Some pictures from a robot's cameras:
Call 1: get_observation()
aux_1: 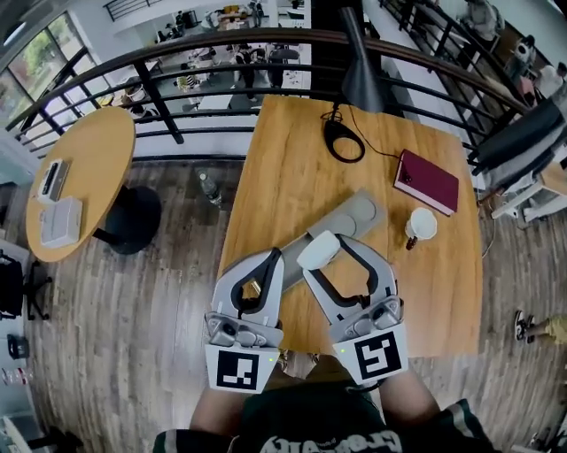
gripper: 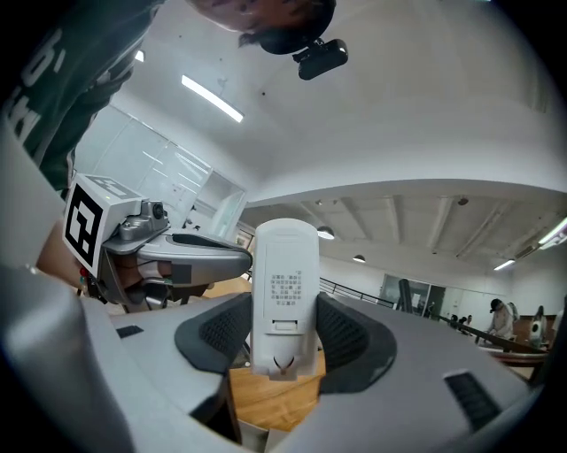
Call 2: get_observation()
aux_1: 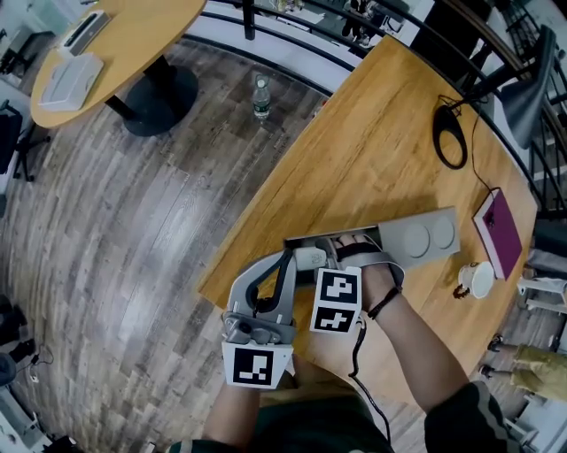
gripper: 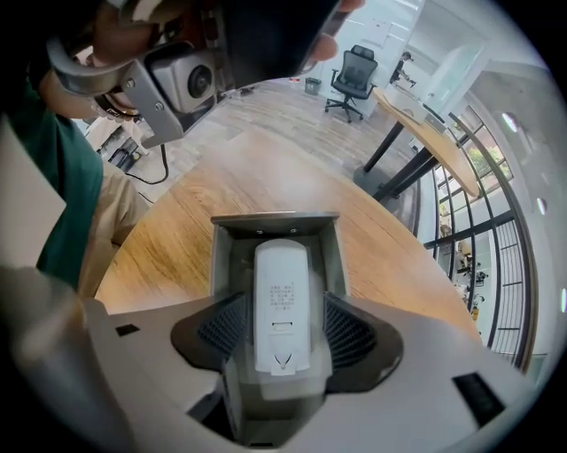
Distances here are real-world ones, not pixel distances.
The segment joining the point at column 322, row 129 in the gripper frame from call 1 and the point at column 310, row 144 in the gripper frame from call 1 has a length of 0.43 m.
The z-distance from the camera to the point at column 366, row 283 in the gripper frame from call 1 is 5.87 m.
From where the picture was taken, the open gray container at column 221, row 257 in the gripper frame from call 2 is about 0.12 m away.
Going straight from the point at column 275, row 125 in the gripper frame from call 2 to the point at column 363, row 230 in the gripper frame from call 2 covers 1.72 m.
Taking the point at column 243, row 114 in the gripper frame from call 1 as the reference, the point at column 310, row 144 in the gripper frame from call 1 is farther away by 0.70 m.
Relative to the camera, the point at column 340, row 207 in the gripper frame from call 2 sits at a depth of 0.19 m.
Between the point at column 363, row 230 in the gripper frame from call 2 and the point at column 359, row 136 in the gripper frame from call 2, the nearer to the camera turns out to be the point at column 363, row 230 in the gripper frame from call 2.
